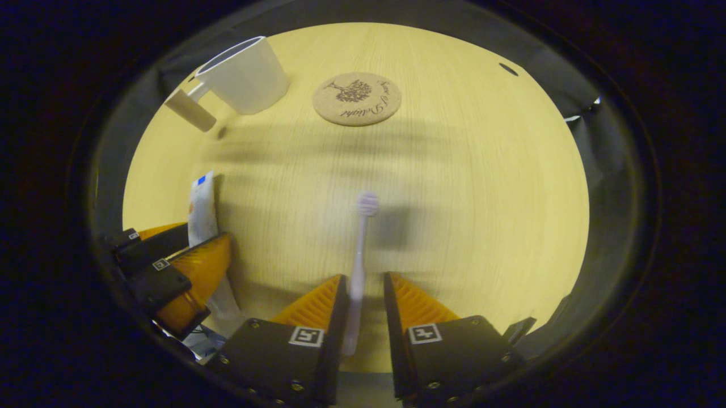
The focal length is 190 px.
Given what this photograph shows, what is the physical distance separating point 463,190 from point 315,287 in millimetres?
160

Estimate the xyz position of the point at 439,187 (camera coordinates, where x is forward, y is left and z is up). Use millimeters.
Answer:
(147, -69, 33)

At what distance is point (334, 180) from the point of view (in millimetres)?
150

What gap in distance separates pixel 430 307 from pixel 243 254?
0.533 feet

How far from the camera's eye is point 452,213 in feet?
0.48

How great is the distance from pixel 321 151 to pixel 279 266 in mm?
120

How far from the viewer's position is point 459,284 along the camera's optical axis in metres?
0.14

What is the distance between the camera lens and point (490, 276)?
0.14 m

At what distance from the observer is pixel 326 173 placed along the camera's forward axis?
151 millimetres

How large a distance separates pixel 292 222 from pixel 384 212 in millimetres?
76

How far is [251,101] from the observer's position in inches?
5.20

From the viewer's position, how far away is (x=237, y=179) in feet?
0.51

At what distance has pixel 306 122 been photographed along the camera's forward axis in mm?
155

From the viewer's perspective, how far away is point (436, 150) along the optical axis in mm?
149

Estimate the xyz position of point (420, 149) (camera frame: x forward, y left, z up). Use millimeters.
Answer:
(149, -56, 73)

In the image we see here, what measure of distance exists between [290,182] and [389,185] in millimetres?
85

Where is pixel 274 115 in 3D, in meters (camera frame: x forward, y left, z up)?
(0.157, 0.091, 0.130)

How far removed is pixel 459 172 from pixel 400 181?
5.8 centimetres
